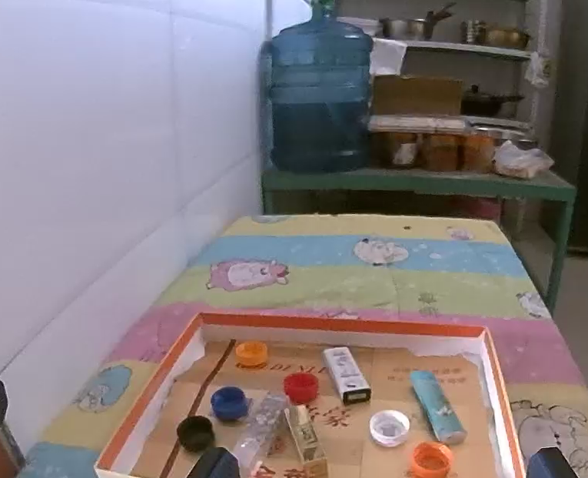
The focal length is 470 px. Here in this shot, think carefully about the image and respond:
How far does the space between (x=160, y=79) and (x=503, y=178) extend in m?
0.872

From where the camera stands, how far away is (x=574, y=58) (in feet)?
5.917

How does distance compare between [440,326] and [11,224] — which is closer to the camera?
[11,224]

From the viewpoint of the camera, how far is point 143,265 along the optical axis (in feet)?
1.959

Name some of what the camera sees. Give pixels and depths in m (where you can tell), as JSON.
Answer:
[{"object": "clear plastic tube", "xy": [261, 432]}, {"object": "blue cap", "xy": [229, 402], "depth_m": 0.377}, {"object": "black cap", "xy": [196, 432], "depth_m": 0.348}, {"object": "red cap", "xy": [300, 388], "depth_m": 0.384}, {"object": "white rectangular lighter", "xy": [346, 375], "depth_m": 0.398}, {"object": "white cap", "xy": [390, 426], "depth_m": 0.340}]

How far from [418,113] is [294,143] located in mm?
345

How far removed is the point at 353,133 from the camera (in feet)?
3.958

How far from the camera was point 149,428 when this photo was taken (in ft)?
1.194

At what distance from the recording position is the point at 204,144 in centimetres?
80.8

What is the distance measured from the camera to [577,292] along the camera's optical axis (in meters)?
1.634

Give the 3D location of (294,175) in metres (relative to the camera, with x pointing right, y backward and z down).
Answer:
(-0.003, -1.203, -0.160)

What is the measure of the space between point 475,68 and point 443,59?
17.3 centimetres

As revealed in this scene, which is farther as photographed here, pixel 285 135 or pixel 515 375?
pixel 285 135

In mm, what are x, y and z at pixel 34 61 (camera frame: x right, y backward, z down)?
(-242, -368, -170)

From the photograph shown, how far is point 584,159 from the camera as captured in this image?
1817mm

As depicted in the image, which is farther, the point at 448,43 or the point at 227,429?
the point at 448,43

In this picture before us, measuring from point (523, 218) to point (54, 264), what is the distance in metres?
2.180

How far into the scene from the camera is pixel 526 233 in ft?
7.402
